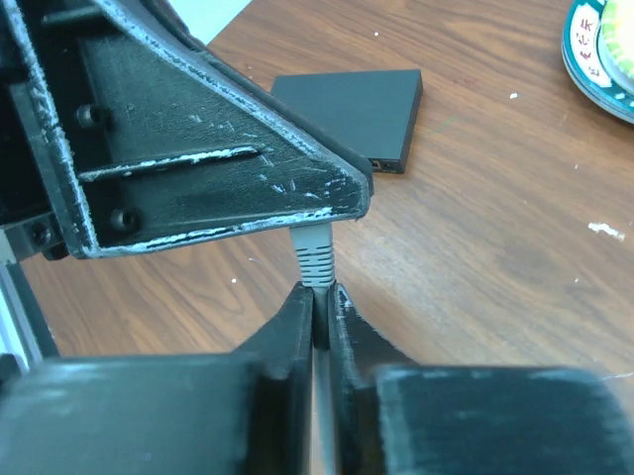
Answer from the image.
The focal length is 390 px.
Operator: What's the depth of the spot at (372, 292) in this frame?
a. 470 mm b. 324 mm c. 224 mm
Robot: b.
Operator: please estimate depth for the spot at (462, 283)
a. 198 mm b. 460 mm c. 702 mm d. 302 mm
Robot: d.
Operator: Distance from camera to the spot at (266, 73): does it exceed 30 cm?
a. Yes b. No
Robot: a.
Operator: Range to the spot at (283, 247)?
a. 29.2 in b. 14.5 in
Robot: b.
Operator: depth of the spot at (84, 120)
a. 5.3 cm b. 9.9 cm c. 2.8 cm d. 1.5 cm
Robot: b.
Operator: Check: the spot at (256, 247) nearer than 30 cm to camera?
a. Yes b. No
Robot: b.
